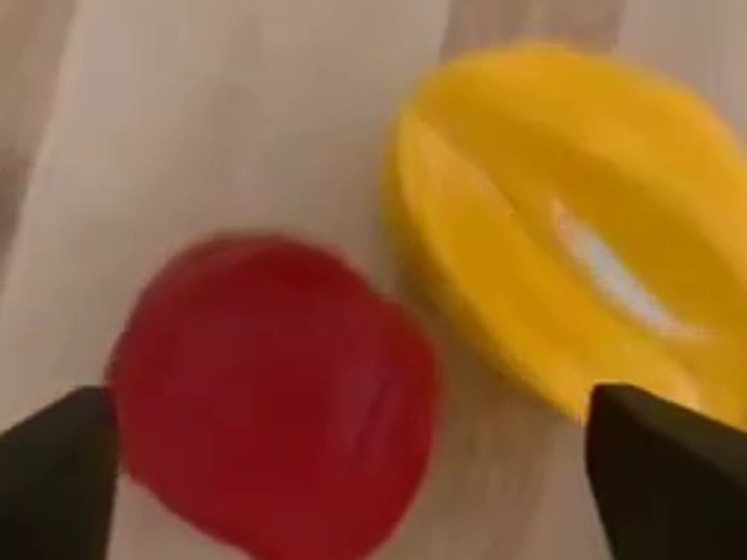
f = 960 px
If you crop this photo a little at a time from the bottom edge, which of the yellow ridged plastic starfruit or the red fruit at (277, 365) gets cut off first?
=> the red fruit
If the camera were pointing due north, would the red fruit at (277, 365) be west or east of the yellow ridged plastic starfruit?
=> west
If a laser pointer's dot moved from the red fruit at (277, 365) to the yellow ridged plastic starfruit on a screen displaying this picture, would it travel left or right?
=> right
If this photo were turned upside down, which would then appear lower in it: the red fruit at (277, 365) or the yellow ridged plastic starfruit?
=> the yellow ridged plastic starfruit
